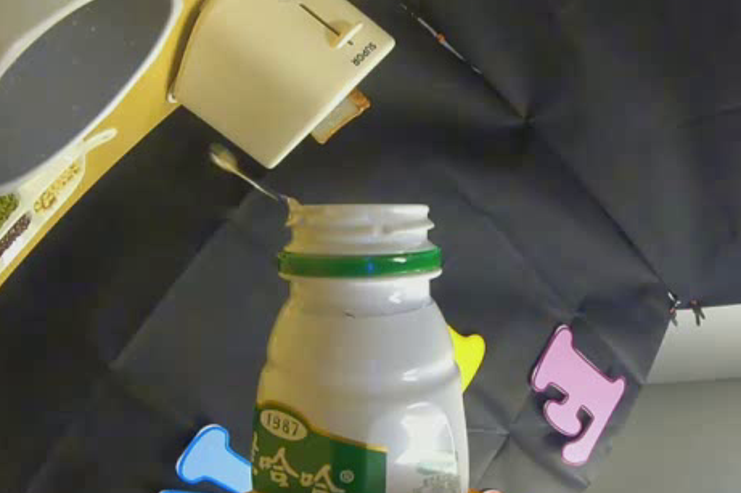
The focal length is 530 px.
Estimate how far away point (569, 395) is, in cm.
109.2
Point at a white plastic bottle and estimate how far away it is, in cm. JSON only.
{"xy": [359, 456], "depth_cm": 10.3}
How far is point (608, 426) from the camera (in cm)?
115.2
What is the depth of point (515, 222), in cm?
106.9
